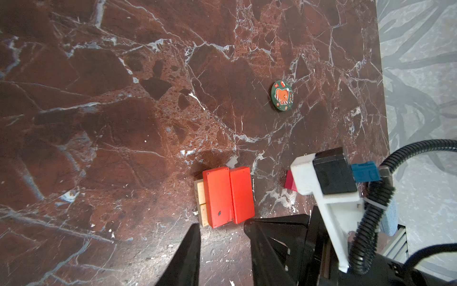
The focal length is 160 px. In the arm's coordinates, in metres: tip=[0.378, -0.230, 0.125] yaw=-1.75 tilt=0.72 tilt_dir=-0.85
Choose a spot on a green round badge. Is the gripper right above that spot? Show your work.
Green round badge: at (281, 89)
Where the gripper would land: (180, 194)
Offset right in the image ≈ 0.159 m
Offset up in the image ≈ 0.147 m
Image right, in the arm's axes = (cos(yaw), sin(yaw)) = (cos(-1.75), sin(-1.75)) = (-0.178, -0.984)
Image up, in the arm's axes = (-sin(yaw), cos(yaw)) = (0.984, -0.178)
Move = offset right * image right + offset up * image up = 0.159 * (-0.178, -0.984) + 0.147 * (0.984, -0.178) = (0.116, -0.183) m
Target = tip + move = (0.378, -0.230) + (0.116, -0.183) = (0.494, -0.413) m
Length of the move = sqrt(0.116^2 + (-0.183)^2) = 0.217 m
Lined up (within 0.02 m)? 0.217 >= 0.02, so no
